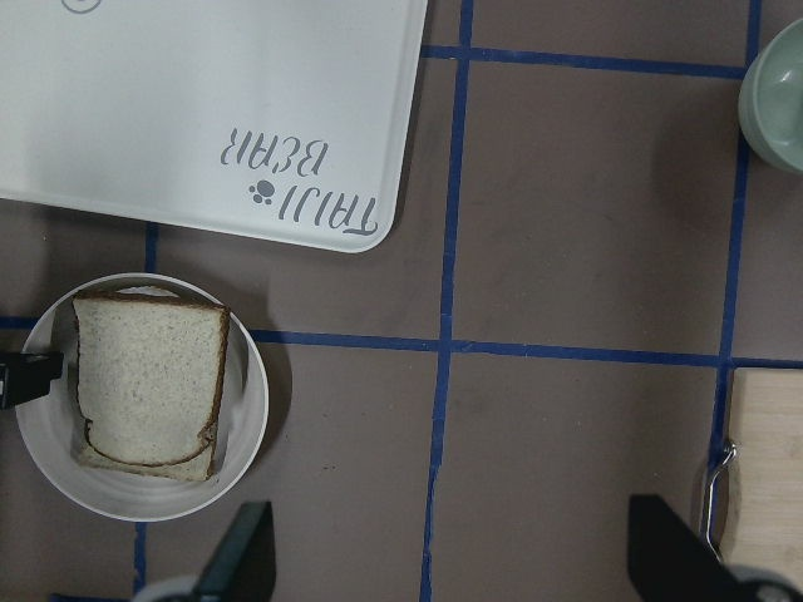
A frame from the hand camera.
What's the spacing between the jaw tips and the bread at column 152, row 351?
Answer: around 34.1 cm
